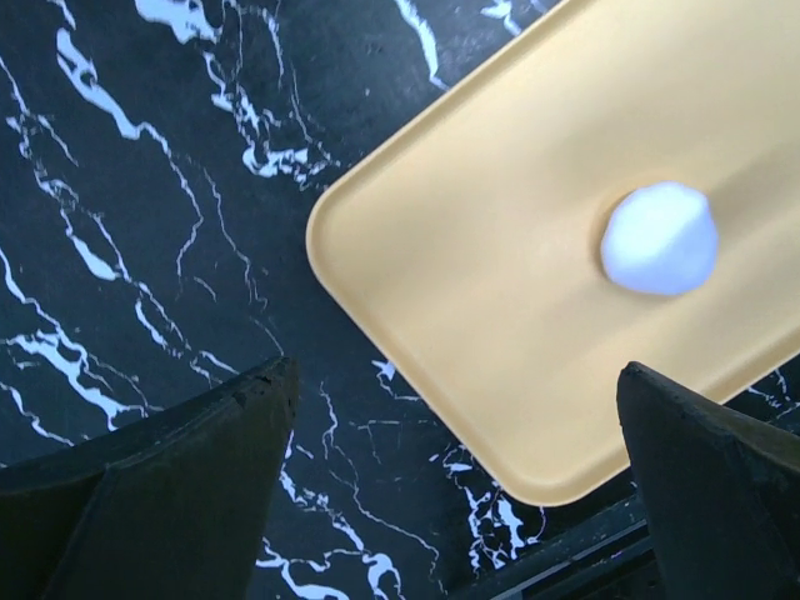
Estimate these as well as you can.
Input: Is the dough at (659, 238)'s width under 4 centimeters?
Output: No
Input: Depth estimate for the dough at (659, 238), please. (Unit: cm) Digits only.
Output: 25.8
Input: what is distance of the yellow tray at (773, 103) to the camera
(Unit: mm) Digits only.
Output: 264
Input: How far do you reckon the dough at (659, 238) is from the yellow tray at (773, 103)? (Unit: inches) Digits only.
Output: 3.5
